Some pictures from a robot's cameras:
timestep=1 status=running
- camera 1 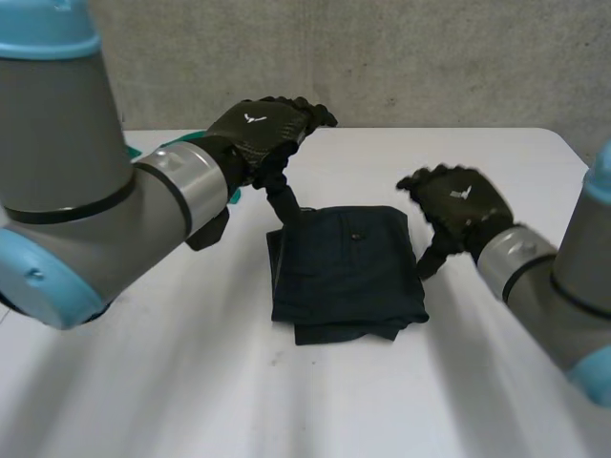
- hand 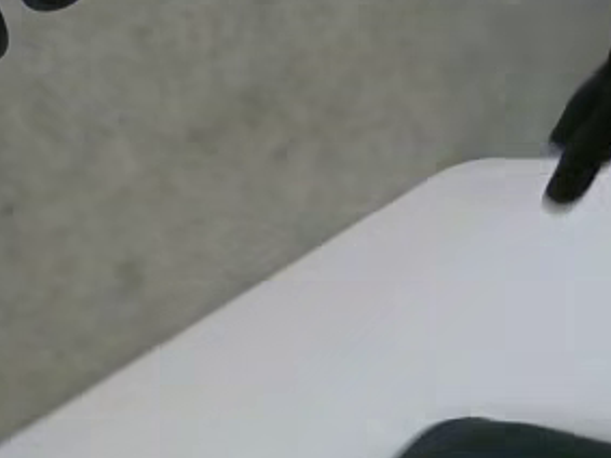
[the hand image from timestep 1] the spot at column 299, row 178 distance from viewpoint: 86.3 cm
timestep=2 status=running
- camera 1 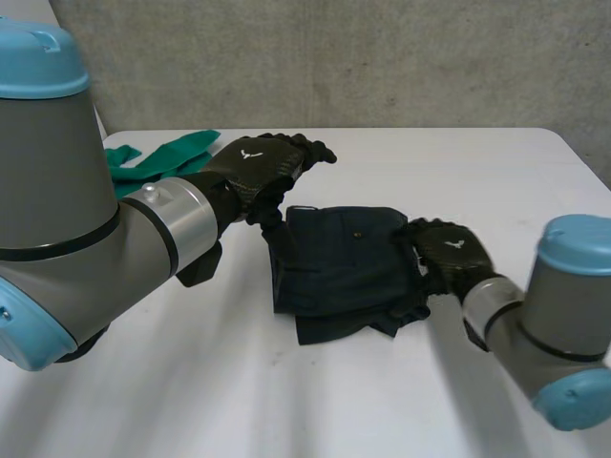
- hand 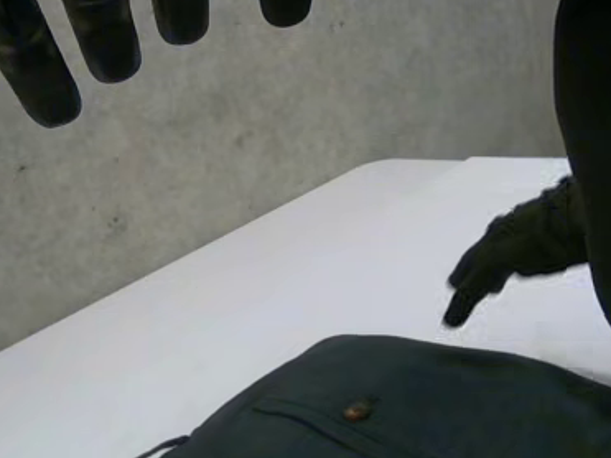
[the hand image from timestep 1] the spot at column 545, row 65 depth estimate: 111.8 cm
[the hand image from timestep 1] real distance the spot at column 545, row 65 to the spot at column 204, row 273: 58.1 cm
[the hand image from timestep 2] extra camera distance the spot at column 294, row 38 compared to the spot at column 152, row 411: 42.6 cm
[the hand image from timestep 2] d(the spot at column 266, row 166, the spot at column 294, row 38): 18.2 cm
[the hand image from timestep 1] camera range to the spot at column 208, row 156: 79.3 cm
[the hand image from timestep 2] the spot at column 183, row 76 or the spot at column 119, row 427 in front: The spot at column 119, row 427
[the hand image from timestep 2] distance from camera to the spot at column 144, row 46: 75.4 cm
